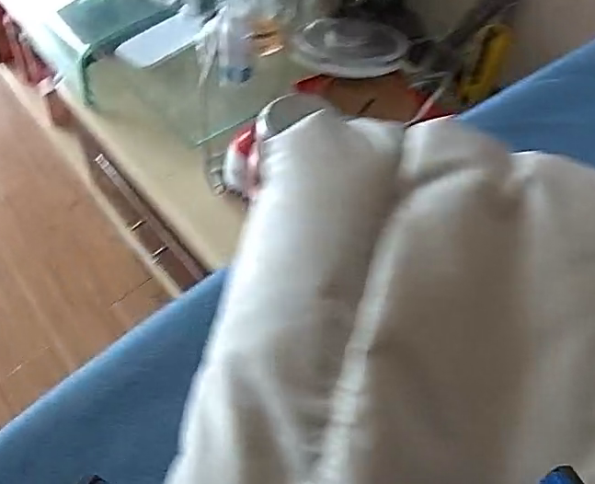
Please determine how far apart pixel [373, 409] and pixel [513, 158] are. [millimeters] 87 millimeters.
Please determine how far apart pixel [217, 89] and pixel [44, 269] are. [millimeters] 542 millimeters.
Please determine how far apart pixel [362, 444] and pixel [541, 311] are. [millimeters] 55 millimeters.
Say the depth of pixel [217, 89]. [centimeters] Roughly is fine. 62 centimeters.
